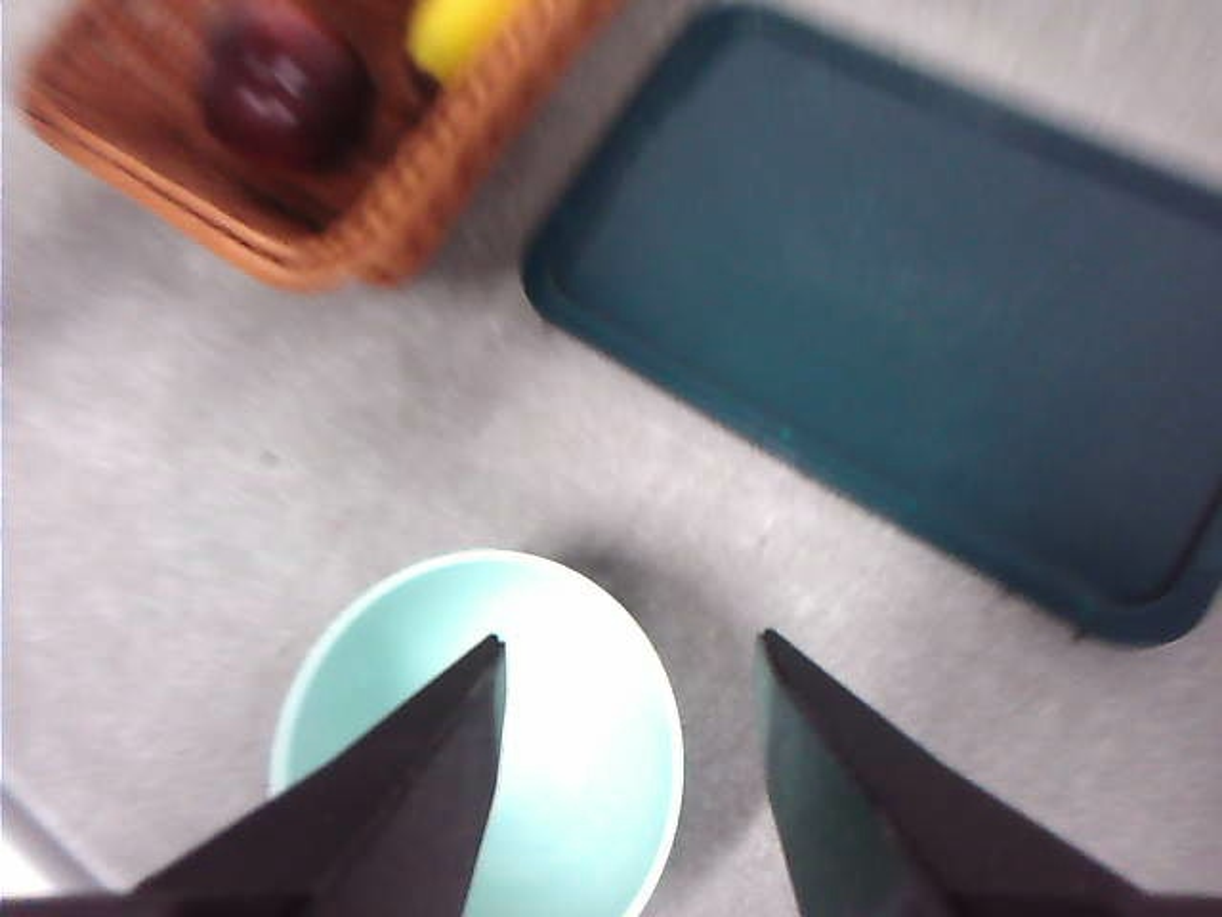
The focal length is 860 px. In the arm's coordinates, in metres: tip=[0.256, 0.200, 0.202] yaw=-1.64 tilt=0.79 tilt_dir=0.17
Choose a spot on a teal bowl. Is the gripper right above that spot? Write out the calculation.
Teal bowl: at (583, 820)
Going straight down, the gripper lands at: (747, 745)
Error right in the picture ≈ -0.055 m
Error up in the picture ≈ -0.023 m
Picture right, in the arm's axes = (cos(yaw), sin(yaw)) = (cos(-1.64), sin(-1.64)) = (-0.069, -0.998)
Picture up, in the arm's axes = (-sin(yaw), cos(yaw)) = (0.998, -0.069)
Move = error right × picture right + error up × picture up = -0.055 × (-0.069, -0.998) + (-0.023) × (0.998, -0.069) = (-0.019, 0.056) m
New position = tip + move = (0.256, 0.200) + (-0.019, 0.056) = (0.237, 0.256) m
Distance to move = √((-0.019)² + 0.056²) = 0.059 m
Lined up (within 0.02 m)? 0.059 ≥ 0.02, so no
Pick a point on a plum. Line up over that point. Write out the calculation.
Plum: at (287, 81)
Going straight down, the gripper lands at: (747, 745)
Error right in the picture ≈ -0.154 m
Error up in the picture ≈ 0.232 m
Picture right, in the arm's axes = (cos(yaw), sin(yaw)) = (cos(-1.64), sin(-1.64)) = (-0.069, -0.998)
Picture up, in the arm's axes = (-sin(yaw), cos(yaw)) = (0.998, -0.069)
Move = error right × picture right + error up × picture up = -0.154 × (-0.069, -0.998) + 0.232 × (0.998, -0.069) = (0.242, 0.138) m
New position = tip + move = (0.256, 0.200) + (0.242, 0.138) = (0.498, 0.338) m
Distance to move = √(0.242² + 0.138²) = 0.279 m
Lined up already (within 0.02 m)? 0.279 ≥ 0.02, so no
